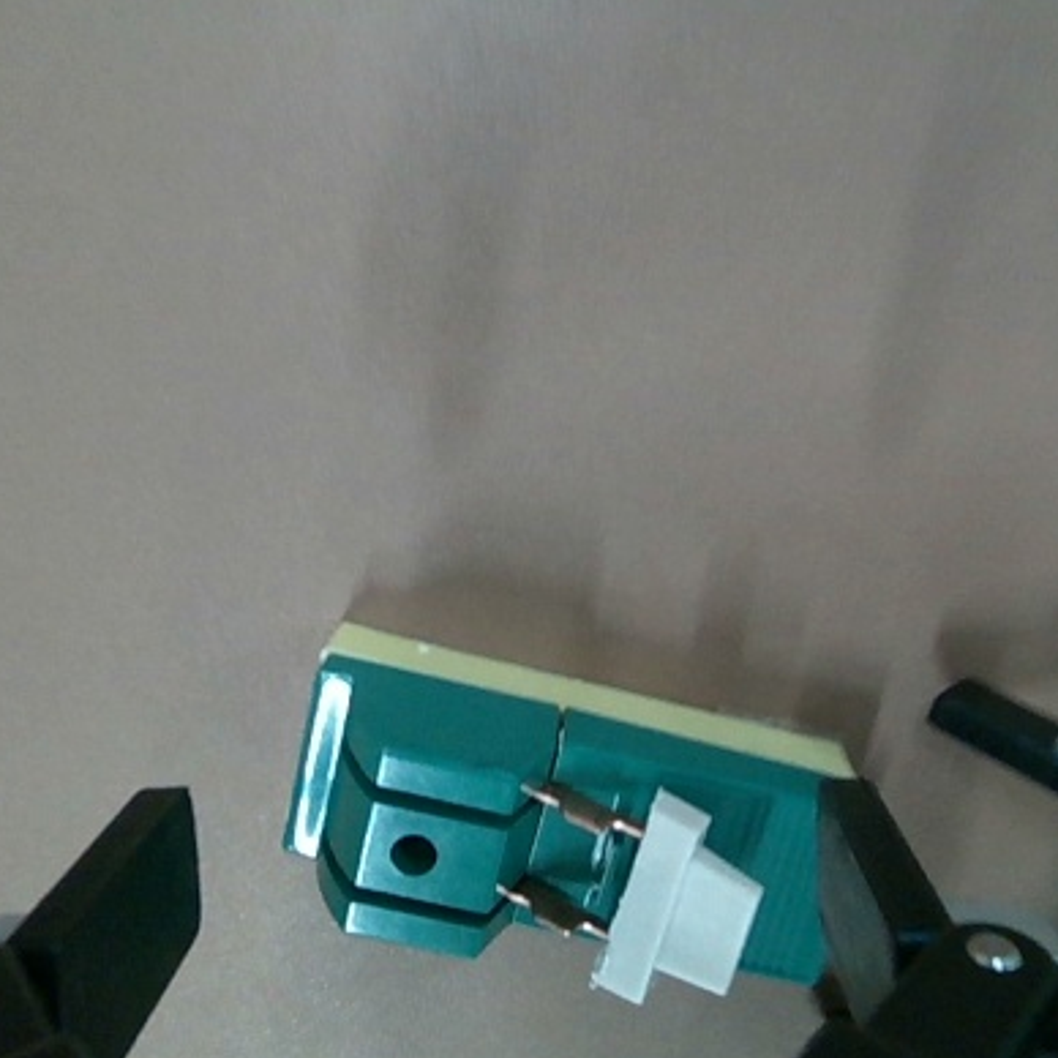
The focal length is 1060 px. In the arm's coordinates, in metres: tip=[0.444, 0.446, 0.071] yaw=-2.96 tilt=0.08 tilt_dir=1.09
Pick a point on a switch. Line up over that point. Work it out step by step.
Switch: at (677, 901)
Spot straight below the gripper: (545, 618)
Error right in the picture ≈ 0.029 m
Error up in the picture ≈ -0.037 m
Picture right, in the arm's axes = (cos(yaw), sin(yaw)) = (cos(-2.96), sin(-2.96)) = (-0.984, -0.181)
Picture up, in the arm's axes = (-sin(yaw), cos(yaw)) = (0.181, -0.984)
Move = error right · picture right + error up · picture up = 0.029 · (-0.984, -0.181) + (-0.037) · (0.181, -0.984) = (-0.035, 0.031) m
Target = tip + move = (0.444, 0.446) + (-0.035, 0.031) = (0.409, 0.477) m
Length of the move = √((-0.035)² + 0.031²) = 0.047 m
Lined up already (within 0.02 m)? 0.047 ≥ 0.02, so no
